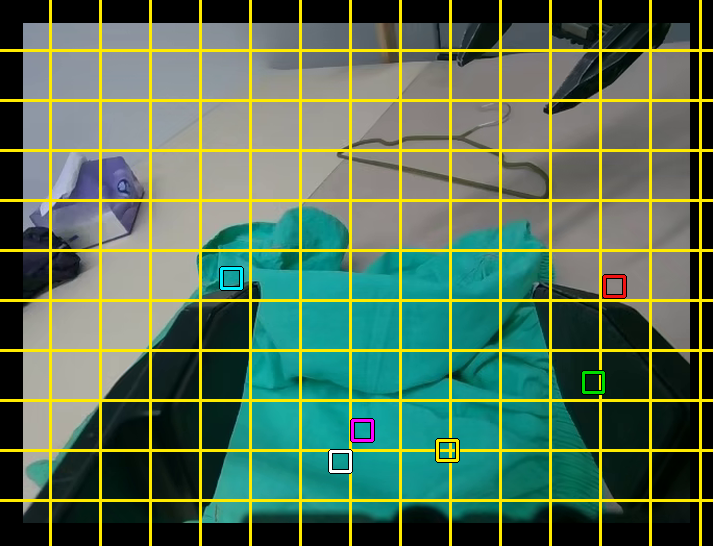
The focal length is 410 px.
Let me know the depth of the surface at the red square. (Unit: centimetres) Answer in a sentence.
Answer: The camera is 28.1 cm from the surface at the red square.
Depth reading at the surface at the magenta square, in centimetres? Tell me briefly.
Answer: Depth: 24.2 cm.
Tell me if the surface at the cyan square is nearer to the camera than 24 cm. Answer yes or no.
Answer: no
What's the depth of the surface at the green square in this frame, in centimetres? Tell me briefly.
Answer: Maybe 7.8 cm.
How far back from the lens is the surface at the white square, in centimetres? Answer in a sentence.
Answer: The surface at the white square sits about 23.1 cm away.
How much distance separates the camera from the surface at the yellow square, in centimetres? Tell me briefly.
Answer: Roughly 21.9 cm.
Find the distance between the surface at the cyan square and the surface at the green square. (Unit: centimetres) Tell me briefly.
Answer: Around 25.8 cm.
